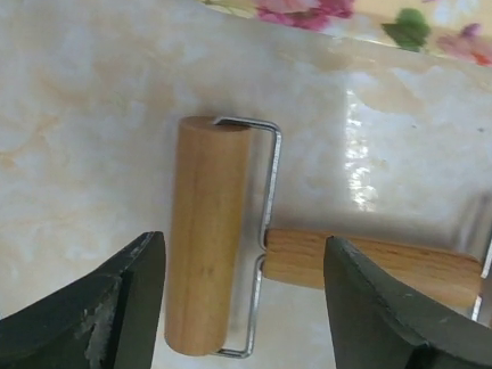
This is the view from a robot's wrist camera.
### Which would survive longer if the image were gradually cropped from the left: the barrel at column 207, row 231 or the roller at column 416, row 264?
the roller

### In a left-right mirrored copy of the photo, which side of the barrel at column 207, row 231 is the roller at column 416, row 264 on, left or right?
left

